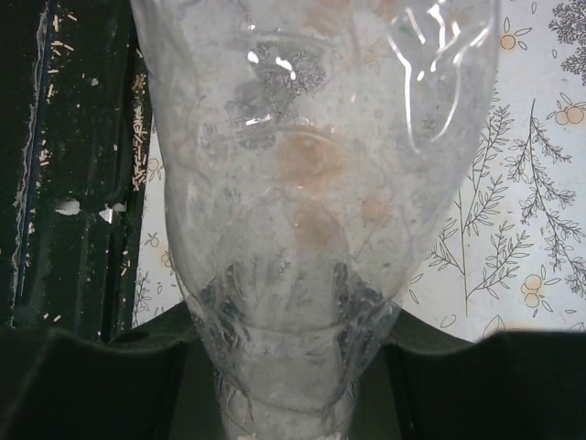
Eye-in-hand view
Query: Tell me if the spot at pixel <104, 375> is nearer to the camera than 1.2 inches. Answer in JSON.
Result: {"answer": false}
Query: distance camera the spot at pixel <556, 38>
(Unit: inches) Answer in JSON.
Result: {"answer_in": 8.8}
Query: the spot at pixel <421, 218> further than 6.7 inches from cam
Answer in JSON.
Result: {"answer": true}
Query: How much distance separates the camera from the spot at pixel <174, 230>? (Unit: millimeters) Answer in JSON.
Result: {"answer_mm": 235}
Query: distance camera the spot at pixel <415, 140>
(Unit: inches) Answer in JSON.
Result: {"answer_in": 8.9}
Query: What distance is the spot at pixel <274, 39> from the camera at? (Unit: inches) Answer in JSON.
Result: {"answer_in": 9.5}
